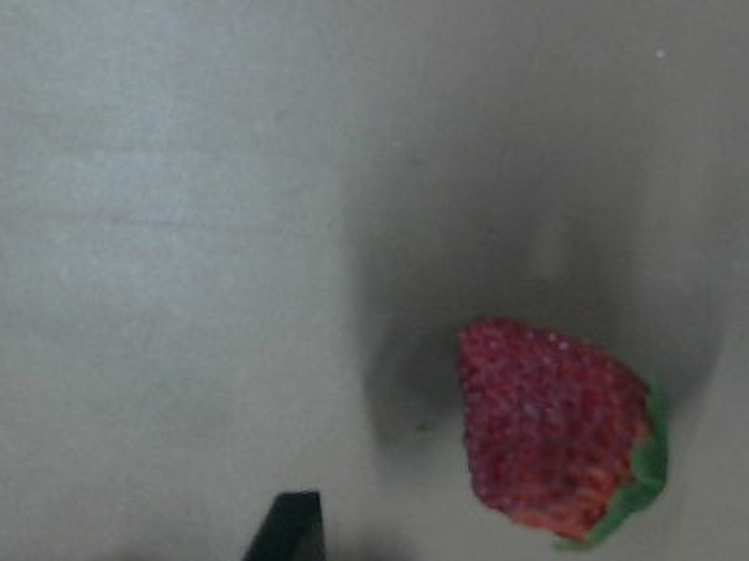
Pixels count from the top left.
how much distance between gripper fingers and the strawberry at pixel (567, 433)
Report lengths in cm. 3.9 centimetres.
